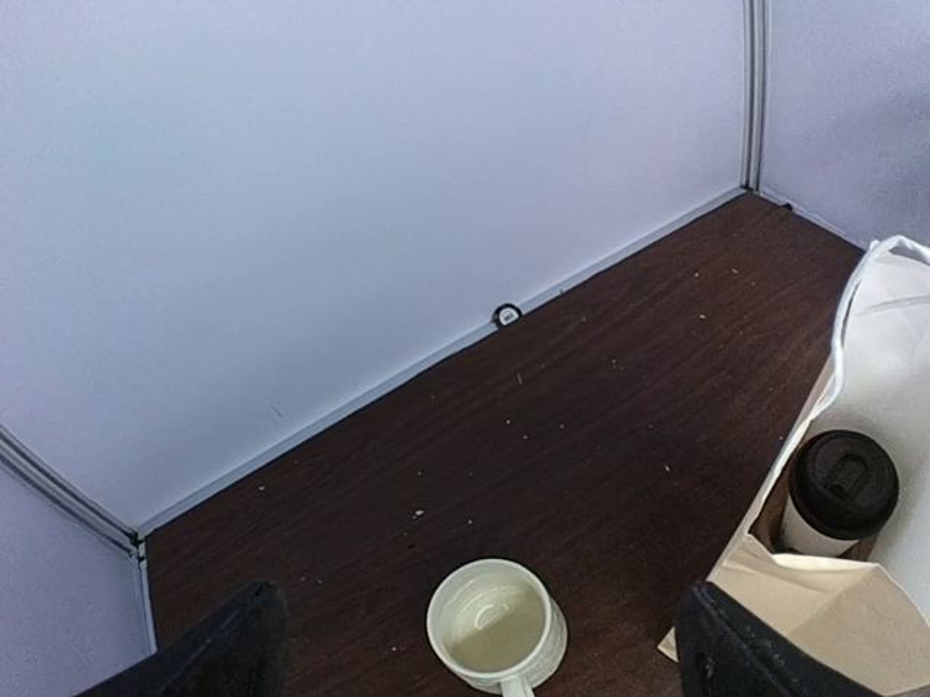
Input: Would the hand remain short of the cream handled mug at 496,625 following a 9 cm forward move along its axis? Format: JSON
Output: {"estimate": true}
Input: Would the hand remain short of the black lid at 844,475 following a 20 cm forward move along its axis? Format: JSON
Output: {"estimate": false}
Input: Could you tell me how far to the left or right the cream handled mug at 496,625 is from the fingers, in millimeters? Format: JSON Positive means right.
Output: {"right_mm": 12}
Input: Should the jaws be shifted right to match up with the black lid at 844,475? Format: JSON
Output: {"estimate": true}
